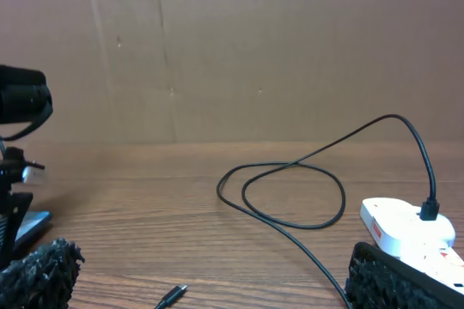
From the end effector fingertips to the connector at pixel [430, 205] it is 11 inches.
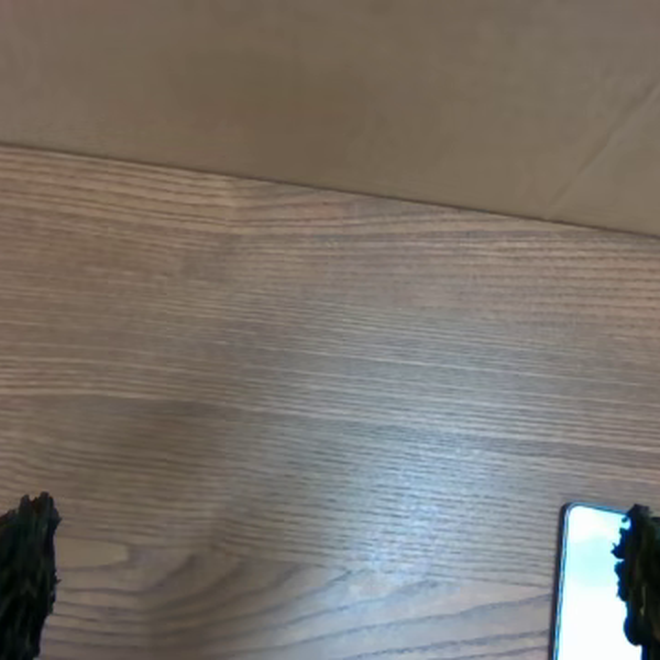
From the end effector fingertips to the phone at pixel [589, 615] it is 13 inches.
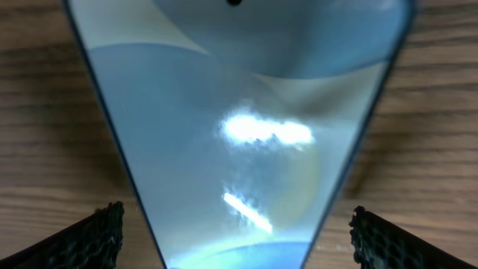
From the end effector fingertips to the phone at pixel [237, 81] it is 2 inches.
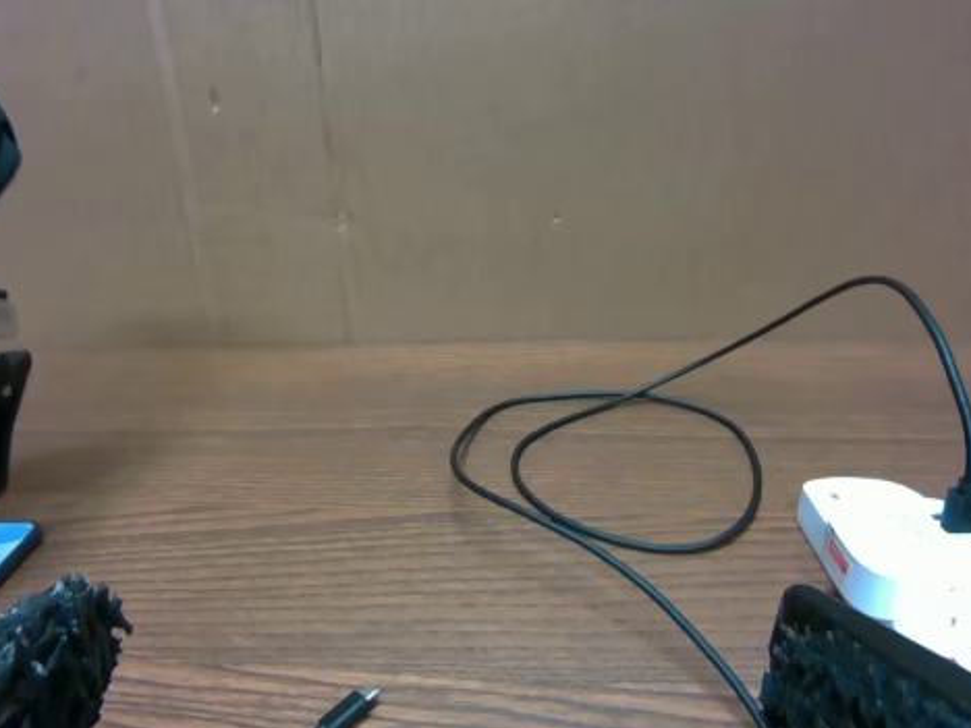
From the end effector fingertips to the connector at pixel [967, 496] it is 11 inches.
